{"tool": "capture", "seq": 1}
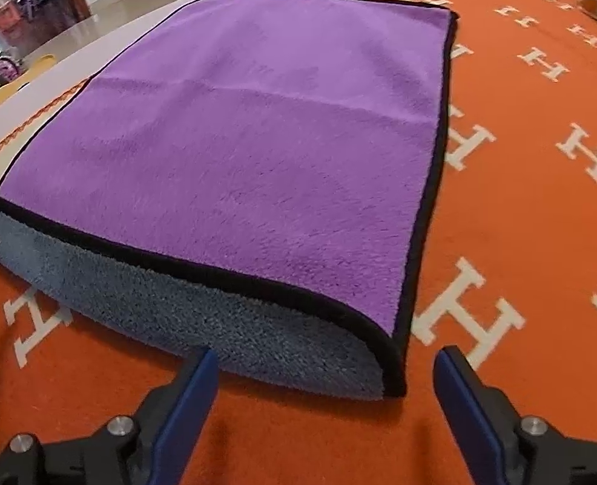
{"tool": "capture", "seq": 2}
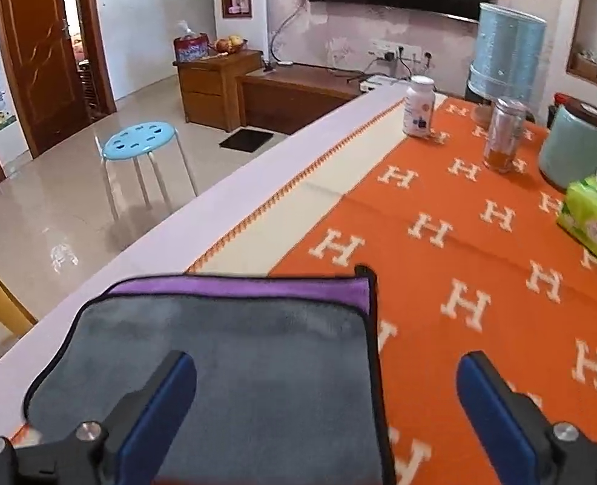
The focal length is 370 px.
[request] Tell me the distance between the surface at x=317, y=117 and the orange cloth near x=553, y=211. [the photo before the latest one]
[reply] 152 mm
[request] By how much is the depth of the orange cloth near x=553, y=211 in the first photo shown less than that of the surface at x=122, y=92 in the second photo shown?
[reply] 2870 mm
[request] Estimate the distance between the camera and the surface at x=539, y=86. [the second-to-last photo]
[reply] 240 mm
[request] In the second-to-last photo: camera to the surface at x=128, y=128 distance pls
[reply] 222 mm
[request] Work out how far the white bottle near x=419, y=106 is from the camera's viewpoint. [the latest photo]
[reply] 567 mm
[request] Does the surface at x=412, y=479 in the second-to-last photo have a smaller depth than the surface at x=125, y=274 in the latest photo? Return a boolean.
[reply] true
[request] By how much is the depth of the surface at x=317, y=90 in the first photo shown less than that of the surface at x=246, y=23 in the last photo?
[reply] 2033 mm
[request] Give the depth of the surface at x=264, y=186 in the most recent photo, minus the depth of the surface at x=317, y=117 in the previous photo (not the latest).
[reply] 281 mm
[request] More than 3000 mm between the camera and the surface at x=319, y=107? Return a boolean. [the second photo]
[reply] false
